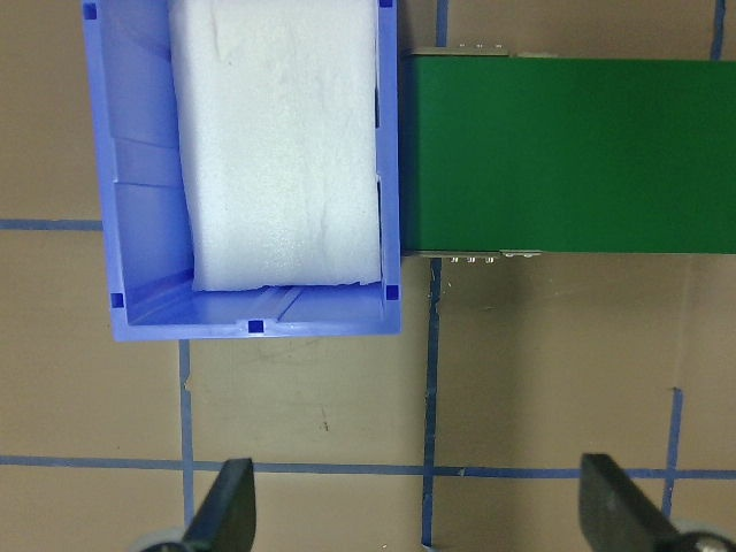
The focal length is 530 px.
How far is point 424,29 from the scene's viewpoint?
0.47 metres

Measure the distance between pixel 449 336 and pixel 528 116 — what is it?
0.21 metres

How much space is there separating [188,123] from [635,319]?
44.4 centimetres

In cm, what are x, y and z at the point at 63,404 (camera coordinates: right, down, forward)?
(-30.5, 12.5, 52.8)

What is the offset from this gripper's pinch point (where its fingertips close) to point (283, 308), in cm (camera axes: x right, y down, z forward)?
(-7.8, -3.4, 23.9)

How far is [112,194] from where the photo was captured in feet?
1.18

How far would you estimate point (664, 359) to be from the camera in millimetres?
513

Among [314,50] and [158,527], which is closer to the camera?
[314,50]

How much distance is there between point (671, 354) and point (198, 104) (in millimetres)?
490

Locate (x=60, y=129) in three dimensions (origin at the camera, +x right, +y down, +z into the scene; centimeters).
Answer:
(-28.5, -13.7, 48.8)

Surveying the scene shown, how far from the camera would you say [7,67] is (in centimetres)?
48.1

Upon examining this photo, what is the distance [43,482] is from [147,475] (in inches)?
4.28

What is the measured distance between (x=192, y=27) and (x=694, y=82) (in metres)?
0.40

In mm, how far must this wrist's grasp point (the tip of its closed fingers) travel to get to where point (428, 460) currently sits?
393

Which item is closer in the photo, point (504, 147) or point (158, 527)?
point (504, 147)

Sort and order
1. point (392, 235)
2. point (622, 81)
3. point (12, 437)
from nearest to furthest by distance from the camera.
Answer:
point (392, 235), point (622, 81), point (12, 437)

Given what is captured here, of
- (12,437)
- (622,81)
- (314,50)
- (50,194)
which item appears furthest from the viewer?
(12,437)

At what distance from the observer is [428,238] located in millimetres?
426

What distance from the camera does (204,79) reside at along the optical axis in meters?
0.45

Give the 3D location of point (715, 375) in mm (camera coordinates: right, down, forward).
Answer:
(333, 94, 514)

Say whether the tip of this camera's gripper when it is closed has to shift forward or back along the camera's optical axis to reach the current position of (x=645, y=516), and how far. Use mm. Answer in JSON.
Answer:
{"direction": "back", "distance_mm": 49}

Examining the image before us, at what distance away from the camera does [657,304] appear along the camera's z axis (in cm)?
50.5

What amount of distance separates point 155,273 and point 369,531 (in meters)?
0.34

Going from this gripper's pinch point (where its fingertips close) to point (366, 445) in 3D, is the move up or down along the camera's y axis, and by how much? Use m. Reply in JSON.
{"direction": "down", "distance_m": 0.109}

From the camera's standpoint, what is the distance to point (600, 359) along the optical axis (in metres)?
0.51

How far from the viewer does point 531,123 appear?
0.41 metres

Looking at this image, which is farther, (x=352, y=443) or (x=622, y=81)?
(x=352, y=443)
